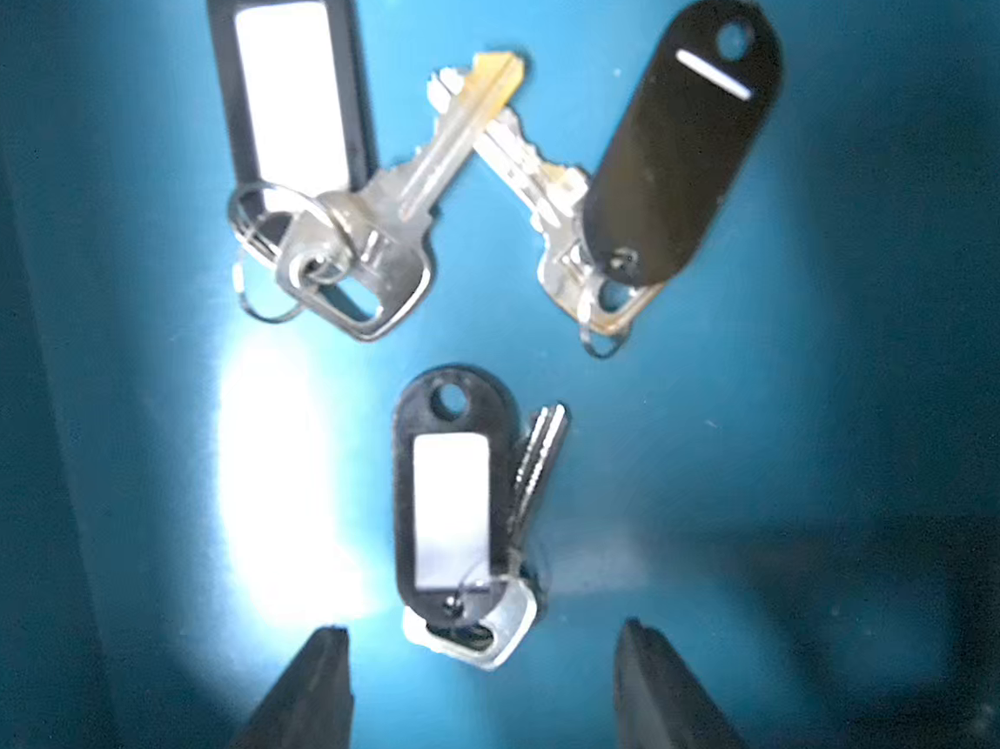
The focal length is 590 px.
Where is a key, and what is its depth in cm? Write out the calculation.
Location: (370, 246)
Endpoints: (310, 309), (522, 81)
Span in the image = √((522 − 310)² + (309 − 81)²) = 311 px
Physical span ≈ 5.2 cm
Depth = focal length × physical span / span in the image = 590 × 5.2 / 311 = 9.9 cm
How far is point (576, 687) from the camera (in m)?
0.13
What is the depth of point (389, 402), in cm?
11.3
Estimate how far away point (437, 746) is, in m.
0.13
